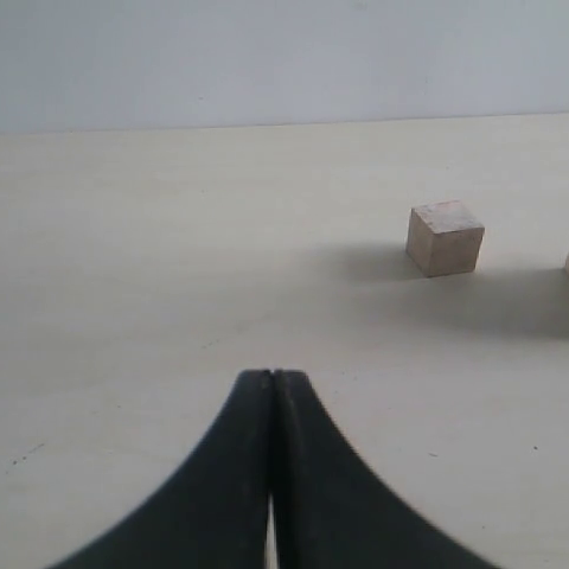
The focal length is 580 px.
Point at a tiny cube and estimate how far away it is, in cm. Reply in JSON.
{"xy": [445, 237], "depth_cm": 41.7}
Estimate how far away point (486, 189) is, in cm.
54.5
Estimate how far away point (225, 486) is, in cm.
7.5
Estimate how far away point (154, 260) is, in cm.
45.8
